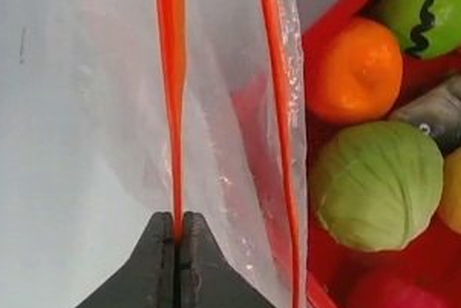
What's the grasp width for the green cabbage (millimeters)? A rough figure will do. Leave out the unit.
92
